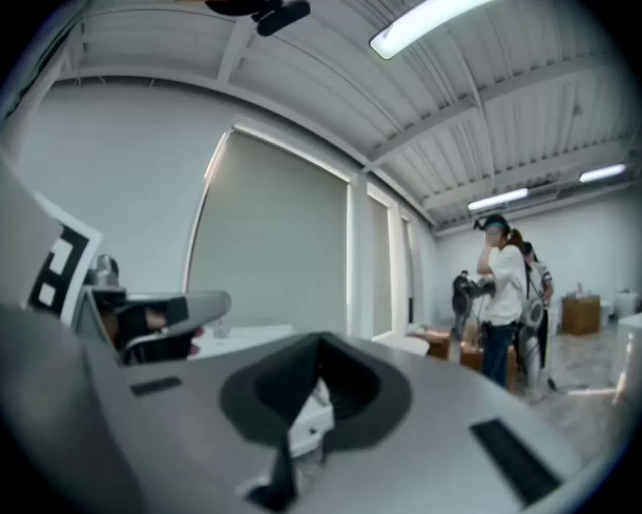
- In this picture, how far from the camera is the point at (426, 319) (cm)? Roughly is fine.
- 265 cm
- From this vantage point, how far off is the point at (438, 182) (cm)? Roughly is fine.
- 223 cm
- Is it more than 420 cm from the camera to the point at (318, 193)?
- no
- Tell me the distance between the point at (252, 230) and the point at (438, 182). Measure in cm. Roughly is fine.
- 301 cm
